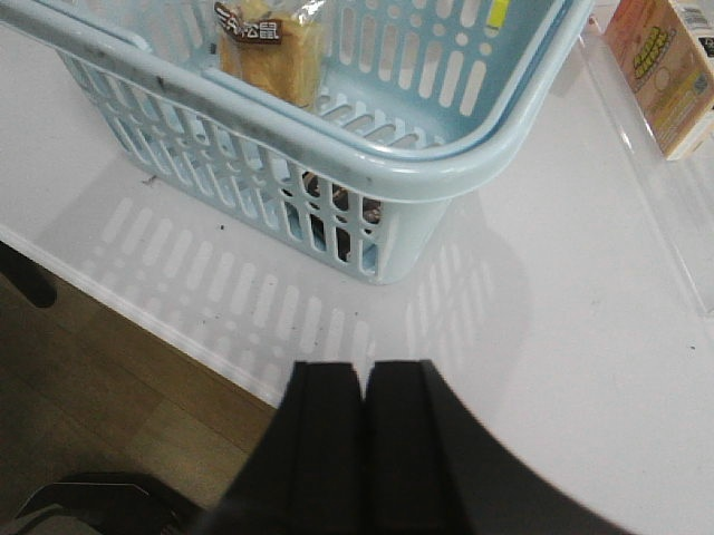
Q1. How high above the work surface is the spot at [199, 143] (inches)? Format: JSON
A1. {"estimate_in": 3.8}

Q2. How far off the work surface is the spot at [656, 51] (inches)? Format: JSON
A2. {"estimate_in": 2.1}

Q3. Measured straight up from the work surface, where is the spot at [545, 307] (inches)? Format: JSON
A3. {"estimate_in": 0.0}

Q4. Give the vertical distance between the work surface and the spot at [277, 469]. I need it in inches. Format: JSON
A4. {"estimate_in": 11.2}

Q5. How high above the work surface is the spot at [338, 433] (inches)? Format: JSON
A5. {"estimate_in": 10.9}

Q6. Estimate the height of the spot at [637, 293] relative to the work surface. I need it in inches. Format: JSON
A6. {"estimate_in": 0.0}

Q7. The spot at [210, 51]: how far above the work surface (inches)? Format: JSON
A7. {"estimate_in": 0.6}

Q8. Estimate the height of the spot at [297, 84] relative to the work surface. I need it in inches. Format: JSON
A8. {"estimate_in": 2.0}

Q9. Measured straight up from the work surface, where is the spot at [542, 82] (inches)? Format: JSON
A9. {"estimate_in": 7.3}

